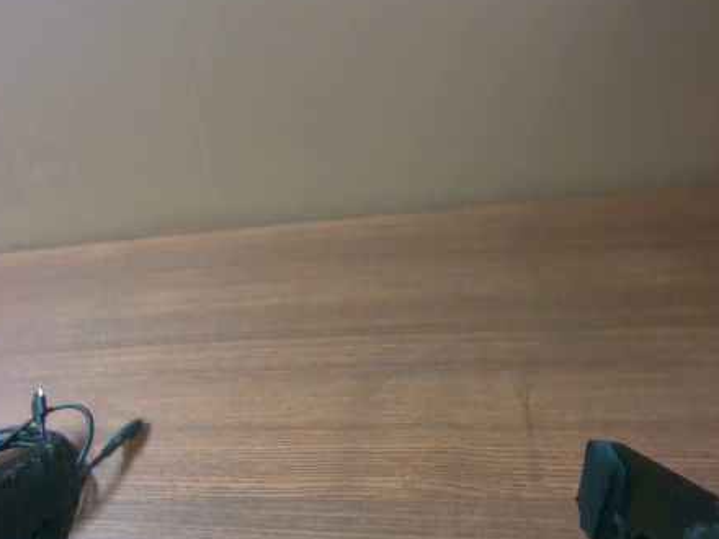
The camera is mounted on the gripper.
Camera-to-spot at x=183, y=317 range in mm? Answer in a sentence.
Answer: It's about 488 mm away.
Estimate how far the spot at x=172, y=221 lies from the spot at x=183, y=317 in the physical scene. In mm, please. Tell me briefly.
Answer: Around 218 mm.
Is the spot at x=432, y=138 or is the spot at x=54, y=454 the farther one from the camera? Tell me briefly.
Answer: Looks like the spot at x=432, y=138.
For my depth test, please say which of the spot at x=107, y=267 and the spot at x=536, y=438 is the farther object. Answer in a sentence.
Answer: My answer is the spot at x=107, y=267.
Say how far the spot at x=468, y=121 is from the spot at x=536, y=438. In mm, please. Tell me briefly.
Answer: Roughly 372 mm in a straight line.
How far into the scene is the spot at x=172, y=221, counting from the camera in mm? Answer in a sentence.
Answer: I'd estimate 663 mm.
